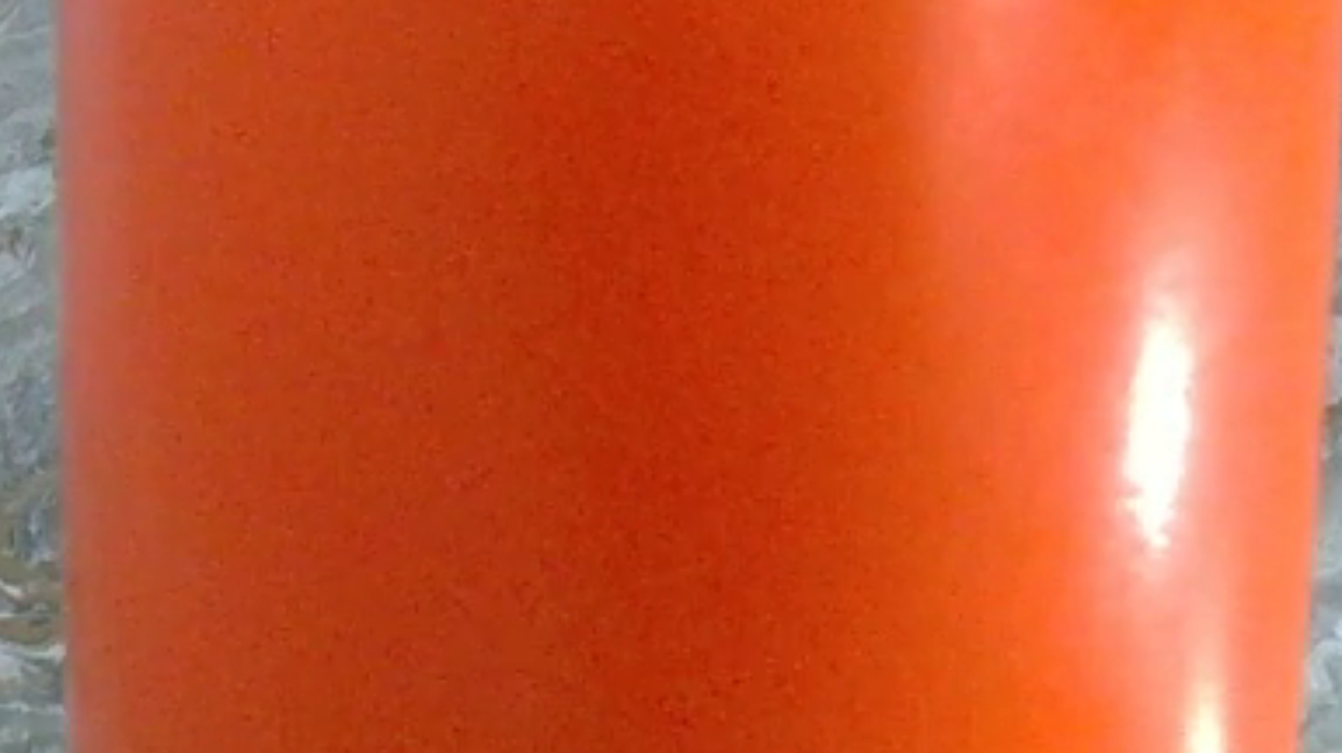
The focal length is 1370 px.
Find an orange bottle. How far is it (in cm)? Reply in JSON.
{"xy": [709, 12], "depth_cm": 4.7}
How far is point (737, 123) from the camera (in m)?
0.05
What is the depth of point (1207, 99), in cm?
5.1
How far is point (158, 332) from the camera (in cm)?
5.4
